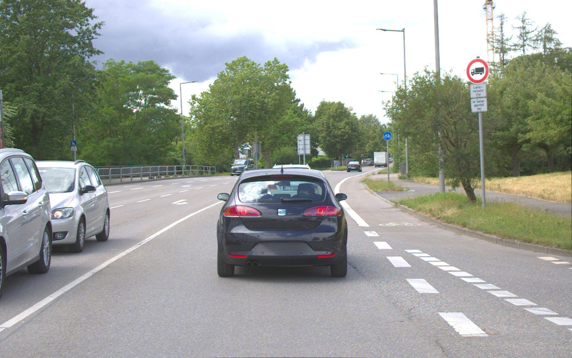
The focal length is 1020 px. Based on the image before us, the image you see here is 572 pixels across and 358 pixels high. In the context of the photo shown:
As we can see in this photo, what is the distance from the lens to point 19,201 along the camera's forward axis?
11890 mm

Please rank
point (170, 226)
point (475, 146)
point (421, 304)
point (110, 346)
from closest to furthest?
point (110, 346) → point (421, 304) → point (170, 226) → point (475, 146)

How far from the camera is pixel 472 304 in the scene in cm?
1124

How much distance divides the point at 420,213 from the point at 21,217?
61.2ft

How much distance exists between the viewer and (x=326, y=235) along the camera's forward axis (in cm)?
1251

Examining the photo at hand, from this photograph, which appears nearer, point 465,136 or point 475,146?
point 465,136

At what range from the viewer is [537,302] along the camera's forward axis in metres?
11.4

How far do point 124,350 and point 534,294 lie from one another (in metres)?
5.55

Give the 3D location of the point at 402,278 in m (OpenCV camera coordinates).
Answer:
(1.59, 1.38, 13.68)

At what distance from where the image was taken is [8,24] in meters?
68.9

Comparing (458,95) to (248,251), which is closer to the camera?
(248,251)

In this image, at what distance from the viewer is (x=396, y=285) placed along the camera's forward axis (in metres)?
12.9

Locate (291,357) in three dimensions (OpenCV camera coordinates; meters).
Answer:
(0.06, 1.44, 8.16)

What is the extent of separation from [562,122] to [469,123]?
68.8 feet

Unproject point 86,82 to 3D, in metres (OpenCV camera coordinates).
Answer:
(-13.59, -6.32, 70.33)

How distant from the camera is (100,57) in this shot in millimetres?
74940

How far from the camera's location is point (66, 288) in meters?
12.4

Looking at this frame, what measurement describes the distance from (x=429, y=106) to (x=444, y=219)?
3.00 m

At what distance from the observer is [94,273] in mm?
14172

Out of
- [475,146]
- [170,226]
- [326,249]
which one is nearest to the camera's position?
[326,249]

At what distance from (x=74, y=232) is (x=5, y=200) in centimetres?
502

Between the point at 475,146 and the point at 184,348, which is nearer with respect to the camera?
the point at 184,348

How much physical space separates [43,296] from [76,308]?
1.06m
